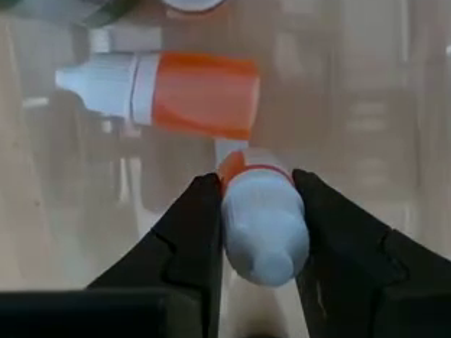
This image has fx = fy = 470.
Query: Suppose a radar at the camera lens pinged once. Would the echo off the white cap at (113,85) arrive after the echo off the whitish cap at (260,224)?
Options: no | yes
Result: yes
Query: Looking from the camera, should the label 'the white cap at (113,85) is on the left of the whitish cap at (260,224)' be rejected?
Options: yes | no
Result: no
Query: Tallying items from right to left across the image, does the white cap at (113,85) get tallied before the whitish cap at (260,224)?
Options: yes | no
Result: no
